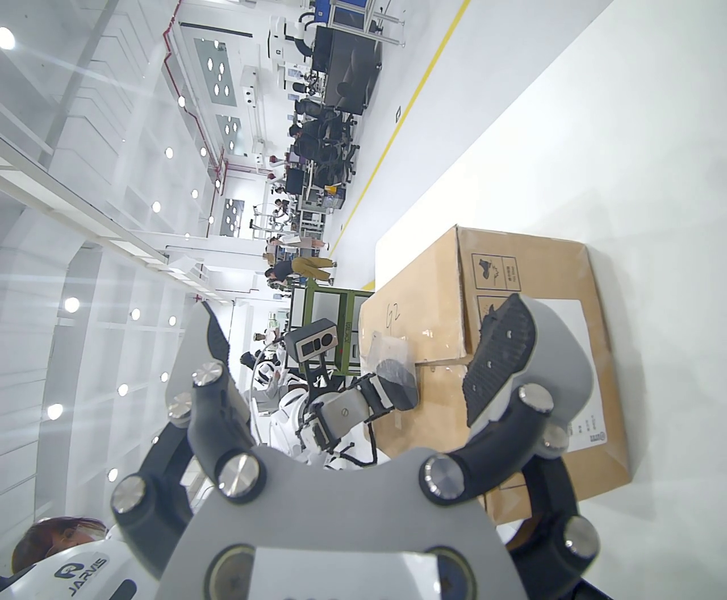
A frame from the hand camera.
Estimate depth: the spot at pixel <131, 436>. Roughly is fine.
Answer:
4.8 m
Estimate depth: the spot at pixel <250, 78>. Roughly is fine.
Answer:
4.9 m
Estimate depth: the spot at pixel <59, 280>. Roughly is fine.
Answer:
3.8 m
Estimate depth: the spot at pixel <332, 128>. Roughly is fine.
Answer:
4.0 m
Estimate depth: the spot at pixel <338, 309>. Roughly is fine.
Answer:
2.3 m
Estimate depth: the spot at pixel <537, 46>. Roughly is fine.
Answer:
1.1 m
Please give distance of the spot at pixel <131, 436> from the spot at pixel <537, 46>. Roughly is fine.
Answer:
7.3 m
